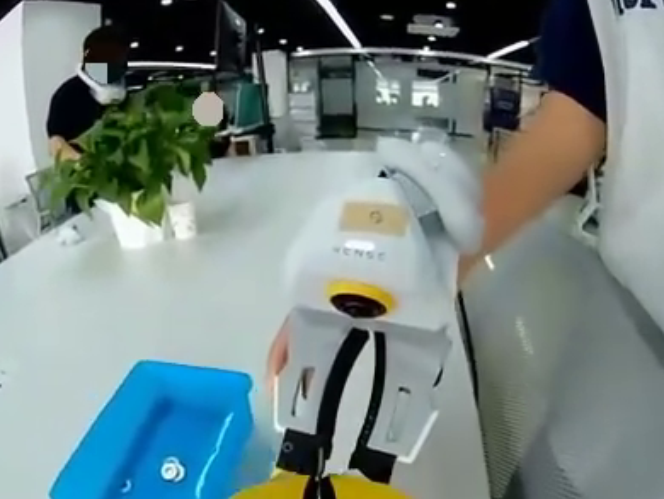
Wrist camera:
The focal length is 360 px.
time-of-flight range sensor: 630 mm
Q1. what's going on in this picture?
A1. a white gripper device is held over a white table with a blue bin and a potted plant on it, in an office-like room with people around.

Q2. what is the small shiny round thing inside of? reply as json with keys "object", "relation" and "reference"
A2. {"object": "small shiny round thing", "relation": "in", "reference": "blue bin"}

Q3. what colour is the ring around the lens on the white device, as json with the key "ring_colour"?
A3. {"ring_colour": "yellow"}

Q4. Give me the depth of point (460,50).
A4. 520.5 centimeters

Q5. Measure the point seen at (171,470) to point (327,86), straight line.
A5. 628.2 centimeters

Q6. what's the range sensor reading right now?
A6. 630 mm

